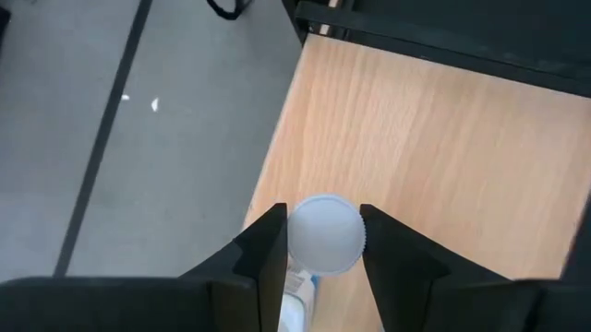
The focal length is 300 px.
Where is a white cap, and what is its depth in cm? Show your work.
Position in the image: (325, 221)
Endpoints: (326, 195), (326, 275)
Size in the image = 275 - 195 = 80 px
Actual size ≈ 2.4 cm
Distance from the camera = focal length · actual size / size in the image = 300 · 2.4 / 80 = 9.0 cm
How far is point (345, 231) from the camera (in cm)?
8.8
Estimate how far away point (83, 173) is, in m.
1.407
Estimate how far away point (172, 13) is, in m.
1.340
